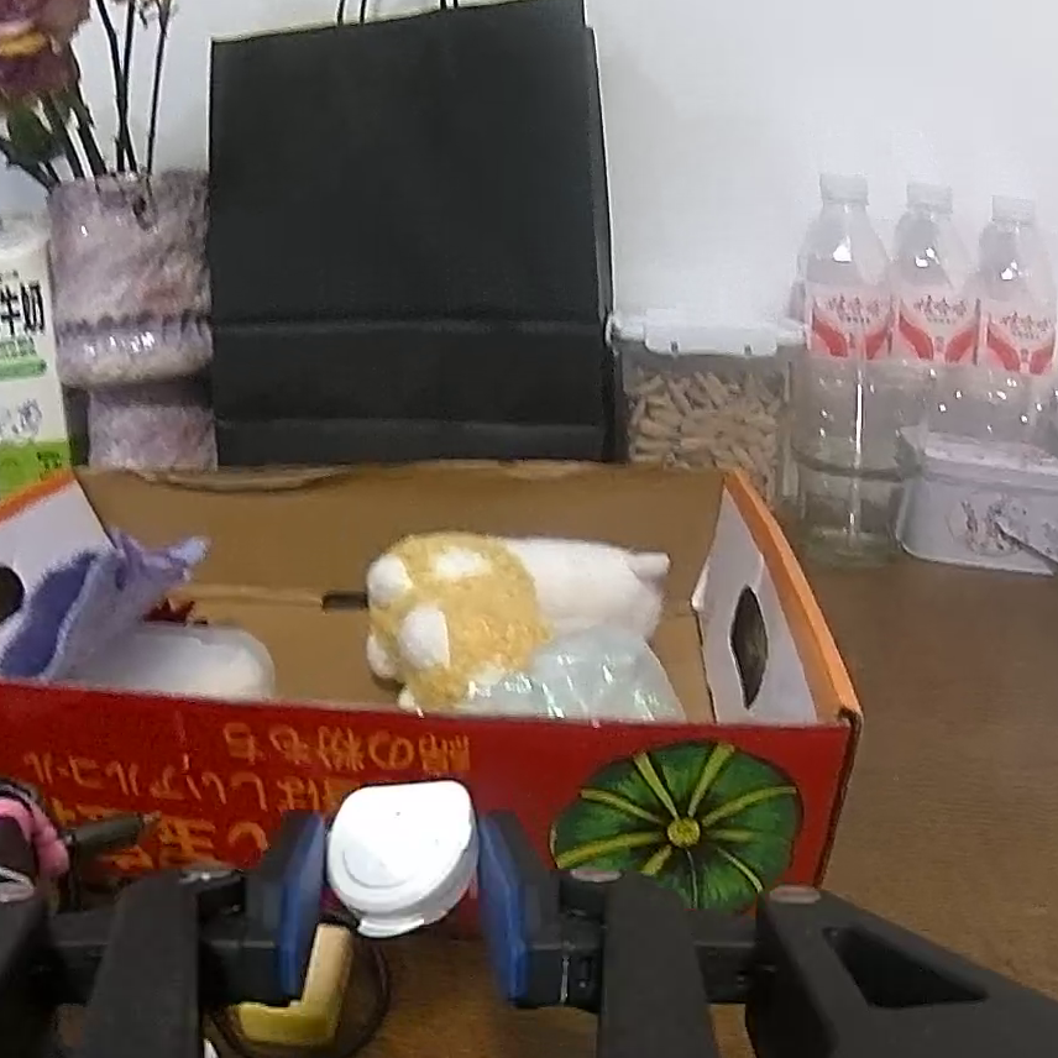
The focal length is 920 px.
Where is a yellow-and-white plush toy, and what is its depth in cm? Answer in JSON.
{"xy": [464, 611], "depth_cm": 30.3}
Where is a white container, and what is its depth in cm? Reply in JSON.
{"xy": [979, 499], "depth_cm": 45.9}
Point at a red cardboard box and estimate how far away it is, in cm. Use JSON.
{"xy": [724, 806], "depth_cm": 20.0}
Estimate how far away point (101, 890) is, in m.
0.249
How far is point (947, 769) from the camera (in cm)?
28.8
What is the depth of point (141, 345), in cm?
59.8
